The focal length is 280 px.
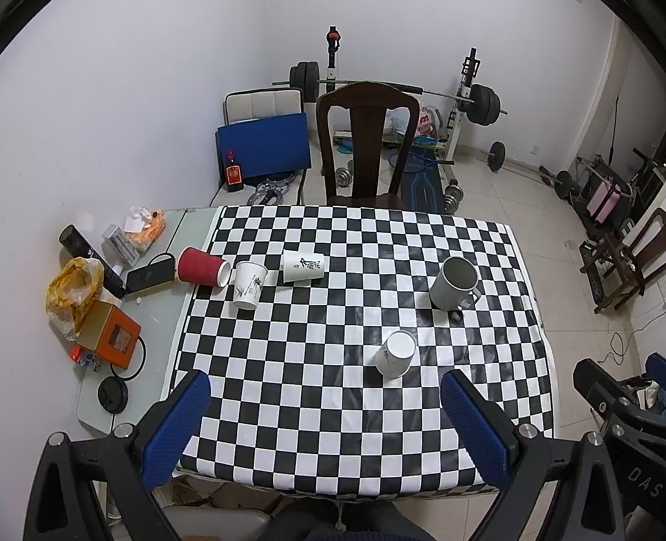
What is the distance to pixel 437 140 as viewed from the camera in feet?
6.01

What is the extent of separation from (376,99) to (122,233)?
0.98 meters

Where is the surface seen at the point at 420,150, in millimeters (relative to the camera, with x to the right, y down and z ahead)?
(650, -899, 1870)

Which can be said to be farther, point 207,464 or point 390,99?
point 390,99

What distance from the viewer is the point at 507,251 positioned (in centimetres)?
67.7

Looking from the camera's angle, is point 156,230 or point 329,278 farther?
point 156,230

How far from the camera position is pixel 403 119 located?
5.739 feet

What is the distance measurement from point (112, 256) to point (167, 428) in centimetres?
75.2

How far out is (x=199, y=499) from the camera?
0.75m

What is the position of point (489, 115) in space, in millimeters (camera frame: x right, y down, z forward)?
(1094, -1096, 1504)

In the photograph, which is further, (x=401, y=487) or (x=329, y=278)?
(x=329, y=278)

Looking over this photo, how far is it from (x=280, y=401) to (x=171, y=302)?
13.73 inches

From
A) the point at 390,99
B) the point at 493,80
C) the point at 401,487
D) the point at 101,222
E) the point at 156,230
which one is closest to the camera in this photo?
the point at 401,487

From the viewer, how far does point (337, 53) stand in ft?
5.11

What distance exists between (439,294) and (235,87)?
144.0 cm

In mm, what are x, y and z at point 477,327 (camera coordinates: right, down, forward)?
(321, 121, 551)

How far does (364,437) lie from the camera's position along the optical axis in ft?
1.40

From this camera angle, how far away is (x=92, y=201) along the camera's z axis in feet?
1.58

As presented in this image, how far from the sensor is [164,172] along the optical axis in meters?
0.79

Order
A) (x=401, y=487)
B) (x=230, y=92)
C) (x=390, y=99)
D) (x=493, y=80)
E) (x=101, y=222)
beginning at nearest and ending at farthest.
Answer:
(x=401, y=487) < (x=101, y=222) < (x=390, y=99) < (x=230, y=92) < (x=493, y=80)

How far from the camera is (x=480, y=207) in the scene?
6.047 ft

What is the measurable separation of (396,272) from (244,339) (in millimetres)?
365

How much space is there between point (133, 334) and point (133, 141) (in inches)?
21.47
